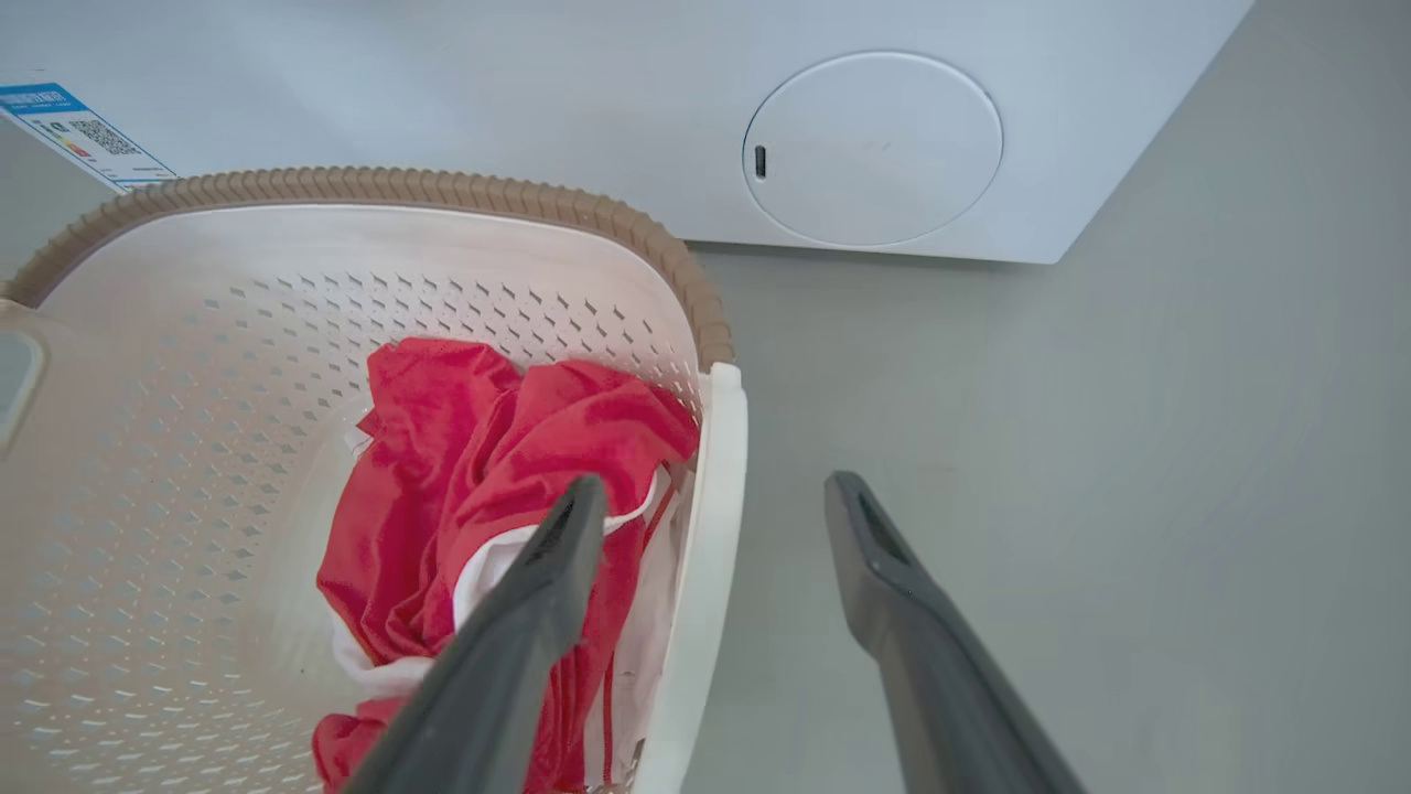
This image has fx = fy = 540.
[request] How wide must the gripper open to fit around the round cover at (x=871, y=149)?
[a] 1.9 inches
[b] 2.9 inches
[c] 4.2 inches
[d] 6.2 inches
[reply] [c]
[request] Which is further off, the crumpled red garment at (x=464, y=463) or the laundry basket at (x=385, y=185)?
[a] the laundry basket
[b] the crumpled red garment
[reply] [b]
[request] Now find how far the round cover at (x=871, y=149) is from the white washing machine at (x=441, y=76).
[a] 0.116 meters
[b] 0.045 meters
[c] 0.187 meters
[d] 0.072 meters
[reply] [c]
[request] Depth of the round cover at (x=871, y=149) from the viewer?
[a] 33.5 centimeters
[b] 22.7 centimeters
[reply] [b]
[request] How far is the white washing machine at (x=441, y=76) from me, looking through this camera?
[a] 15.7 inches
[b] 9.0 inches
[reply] [b]
